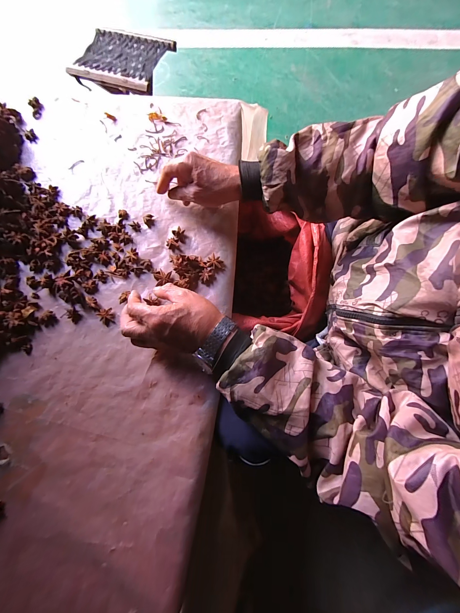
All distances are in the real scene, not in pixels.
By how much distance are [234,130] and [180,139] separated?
0.109 meters

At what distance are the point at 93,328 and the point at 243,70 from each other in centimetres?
165.8

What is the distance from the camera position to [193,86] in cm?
128.8

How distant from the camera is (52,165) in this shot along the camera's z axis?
47.2cm

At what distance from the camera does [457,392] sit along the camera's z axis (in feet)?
0.664

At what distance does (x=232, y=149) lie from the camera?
1.546ft

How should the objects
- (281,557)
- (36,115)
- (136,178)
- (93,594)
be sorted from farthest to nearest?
(281,557), (36,115), (136,178), (93,594)

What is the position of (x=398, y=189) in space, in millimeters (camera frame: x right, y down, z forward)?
(211, -146, 304)

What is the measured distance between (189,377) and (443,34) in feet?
7.397

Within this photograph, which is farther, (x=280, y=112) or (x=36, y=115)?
(x=280, y=112)

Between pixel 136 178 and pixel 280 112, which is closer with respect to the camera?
pixel 136 178

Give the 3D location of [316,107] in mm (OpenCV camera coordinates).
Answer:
(404, -930, 1136)

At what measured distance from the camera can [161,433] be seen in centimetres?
33.7

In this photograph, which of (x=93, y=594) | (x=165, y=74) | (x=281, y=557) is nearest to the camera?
(x=93, y=594)

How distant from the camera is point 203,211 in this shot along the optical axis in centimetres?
43.8

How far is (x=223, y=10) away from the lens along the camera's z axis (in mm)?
1480

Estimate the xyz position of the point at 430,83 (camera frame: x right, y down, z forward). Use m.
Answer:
(1.005, -1.119, 1.220)

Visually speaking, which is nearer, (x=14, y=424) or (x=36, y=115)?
(x=14, y=424)

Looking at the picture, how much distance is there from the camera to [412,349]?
0.270 m

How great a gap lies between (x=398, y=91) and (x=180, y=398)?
1.686 metres

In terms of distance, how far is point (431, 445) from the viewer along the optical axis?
225 mm

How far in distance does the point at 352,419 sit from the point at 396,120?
353 millimetres

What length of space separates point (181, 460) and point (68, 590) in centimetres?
18.5
